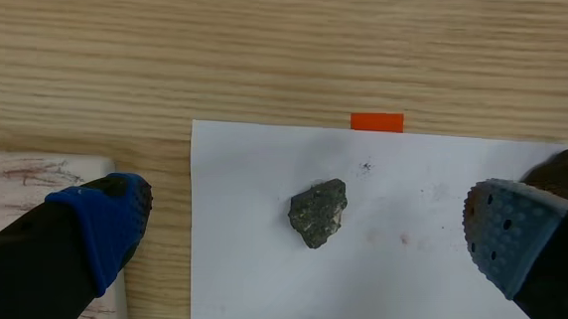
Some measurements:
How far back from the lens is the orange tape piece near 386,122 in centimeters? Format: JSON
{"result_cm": 15}
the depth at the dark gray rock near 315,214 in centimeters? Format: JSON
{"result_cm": 14}
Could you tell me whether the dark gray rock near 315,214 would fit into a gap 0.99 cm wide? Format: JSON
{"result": false}
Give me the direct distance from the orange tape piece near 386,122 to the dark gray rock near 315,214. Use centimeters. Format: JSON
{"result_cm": 5}
